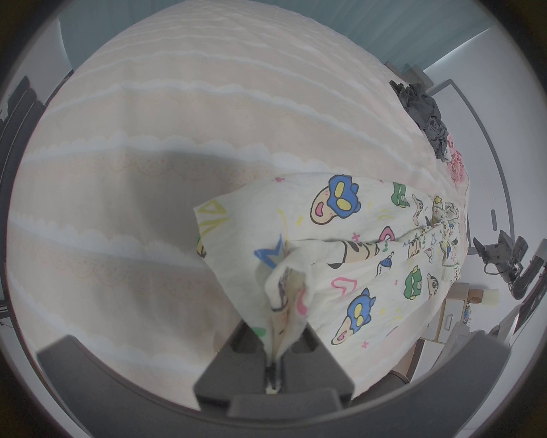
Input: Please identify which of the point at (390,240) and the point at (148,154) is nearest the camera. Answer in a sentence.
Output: In the depth comparison of the point at (390,240) and the point at (148,154), the closer one is the point at (148,154).
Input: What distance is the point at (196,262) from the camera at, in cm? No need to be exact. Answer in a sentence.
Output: The photo places the point at (196,262) at a depth of 8 centimeters.
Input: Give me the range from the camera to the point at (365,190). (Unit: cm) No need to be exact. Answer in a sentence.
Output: The photo places the point at (365,190) at a depth of 12 centimeters.
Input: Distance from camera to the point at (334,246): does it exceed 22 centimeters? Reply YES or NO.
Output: NO
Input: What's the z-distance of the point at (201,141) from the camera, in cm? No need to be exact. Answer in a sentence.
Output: The depth of the point at (201,141) is 10 centimeters.
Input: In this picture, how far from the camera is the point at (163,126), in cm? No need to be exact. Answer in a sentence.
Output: The photo places the point at (163,126) at a depth of 9 centimeters.
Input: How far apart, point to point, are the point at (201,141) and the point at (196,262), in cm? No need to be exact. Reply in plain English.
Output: Straight-line distance, the point at (201,141) to the point at (196,262): 9 centimeters.
